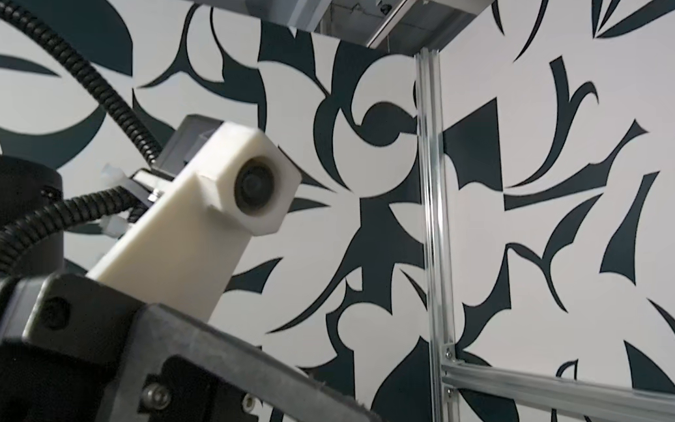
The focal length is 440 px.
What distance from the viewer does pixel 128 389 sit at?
0.396ft

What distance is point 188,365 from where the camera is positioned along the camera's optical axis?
12.7cm

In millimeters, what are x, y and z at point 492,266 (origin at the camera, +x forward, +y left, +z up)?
(649, -238, -81)

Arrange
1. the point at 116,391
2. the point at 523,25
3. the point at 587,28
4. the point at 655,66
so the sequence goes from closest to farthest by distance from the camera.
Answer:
1. the point at 116,391
2. the point at 655,66
3. the point at 587,28
4. the point at 523,25

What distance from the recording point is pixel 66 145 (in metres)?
0.596

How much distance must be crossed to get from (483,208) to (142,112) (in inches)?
19.80

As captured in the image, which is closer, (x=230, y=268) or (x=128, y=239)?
(x=128, y=239)

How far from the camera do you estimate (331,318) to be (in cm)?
68.9

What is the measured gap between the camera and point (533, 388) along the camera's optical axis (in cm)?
52.9

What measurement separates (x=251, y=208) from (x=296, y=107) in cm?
56.8

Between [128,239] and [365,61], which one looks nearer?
[128,239]

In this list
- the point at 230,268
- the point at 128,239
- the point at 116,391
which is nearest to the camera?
the point at 116,391

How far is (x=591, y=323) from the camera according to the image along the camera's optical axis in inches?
19.18

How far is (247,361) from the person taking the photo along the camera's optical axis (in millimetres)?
119

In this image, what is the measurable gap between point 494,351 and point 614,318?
0.208 metres

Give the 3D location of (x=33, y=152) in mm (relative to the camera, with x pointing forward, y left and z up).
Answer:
(583, 364, 62)

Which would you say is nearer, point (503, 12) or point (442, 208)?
point (503, 12)

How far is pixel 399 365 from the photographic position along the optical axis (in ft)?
2.354

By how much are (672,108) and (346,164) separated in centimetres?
45.0

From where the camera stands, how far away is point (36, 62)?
59.9cm

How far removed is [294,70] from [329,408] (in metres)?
0.670

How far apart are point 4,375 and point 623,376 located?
21.25 inches

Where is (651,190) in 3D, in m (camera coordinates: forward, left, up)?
(0.434, -0.331, 0.020)
